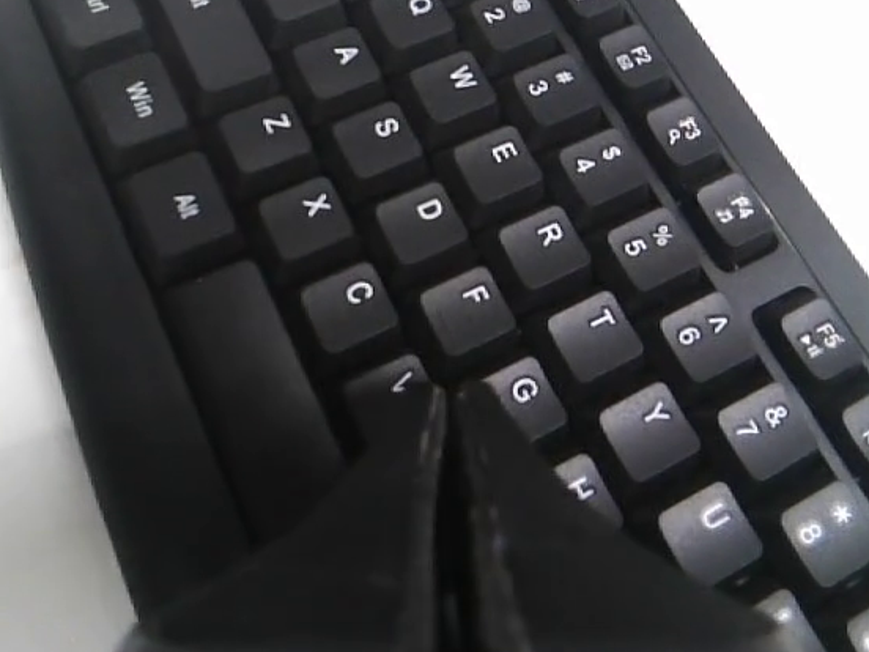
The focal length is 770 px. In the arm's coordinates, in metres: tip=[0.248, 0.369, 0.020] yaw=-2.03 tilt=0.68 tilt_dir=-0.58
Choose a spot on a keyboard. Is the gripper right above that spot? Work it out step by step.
Keyboard: at (331, 161)
Where the gripper would land: (437, 482)
Offset right in the image ≈ -0.021 m
Offset up in the image ≈ 0.060 m
Image right, in the arm's axes = (cos(yaw), sin(yaw)) = (cos(-2.03), sin(-2.03)) = (-0.443, -0.896)
Image up, in the arm's axes = (-sin(yaw), cos(yaw)) = (0.896, -0.443)
Move = offset right * image right + offset up * image up = -0.021 * (-0.443, -0.896) + 0.060 * (0.896, -0.443) = (0.063, -0.008) m
Goal = tip + move = (0.248, 0.369) + (0.063, -0.008) = (0.311, 0.361) m
Length of the move = sqrt(0.063^2 + (-0.008)^2) = 0.064 m
Lined up (within 0.02 m)? 0.064 >= 0.02, so no
